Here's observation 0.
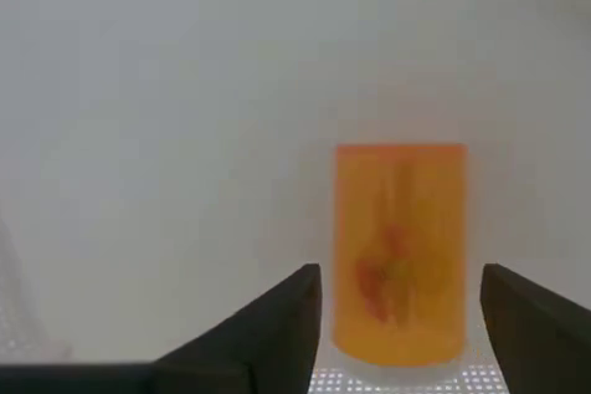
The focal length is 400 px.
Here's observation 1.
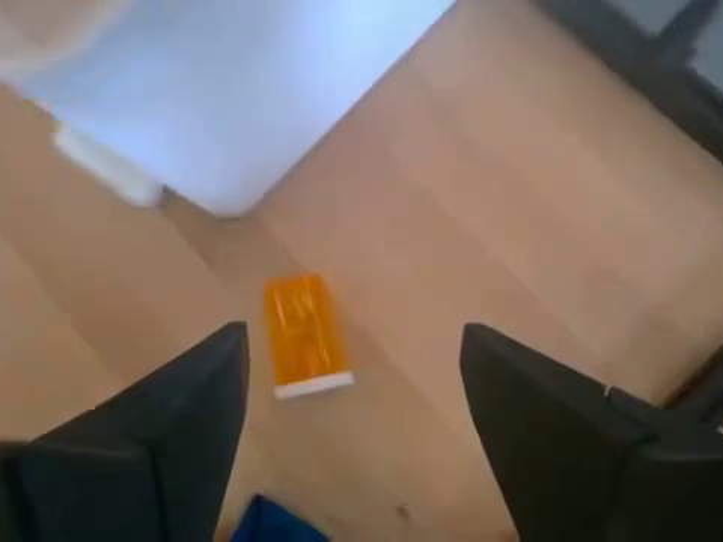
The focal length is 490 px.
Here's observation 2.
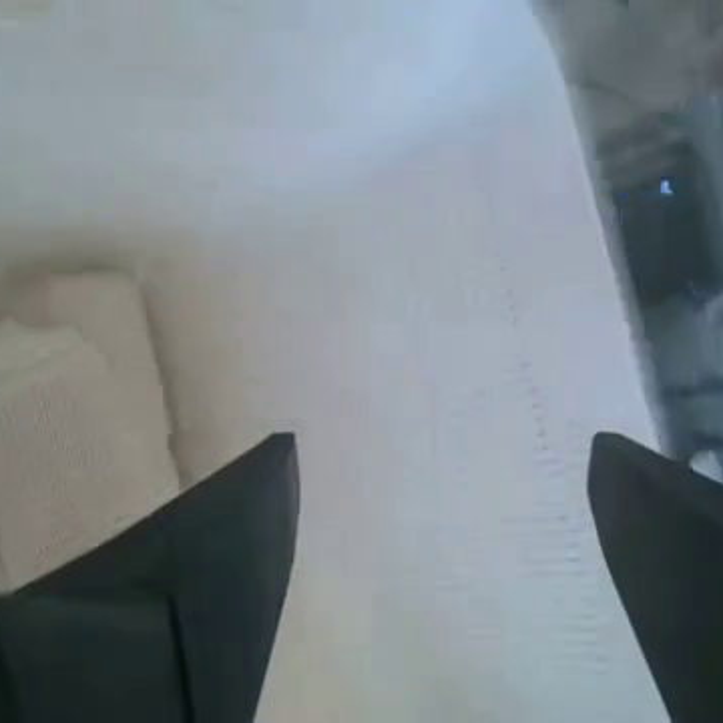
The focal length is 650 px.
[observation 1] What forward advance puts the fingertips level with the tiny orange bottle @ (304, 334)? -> roughly 0.164 m
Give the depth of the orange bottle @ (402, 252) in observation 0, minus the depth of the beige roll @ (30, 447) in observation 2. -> -0.081 m
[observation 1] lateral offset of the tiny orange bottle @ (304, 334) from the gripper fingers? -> left by 0.015 m
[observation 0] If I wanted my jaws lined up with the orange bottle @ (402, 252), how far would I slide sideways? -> right by 0.005 m
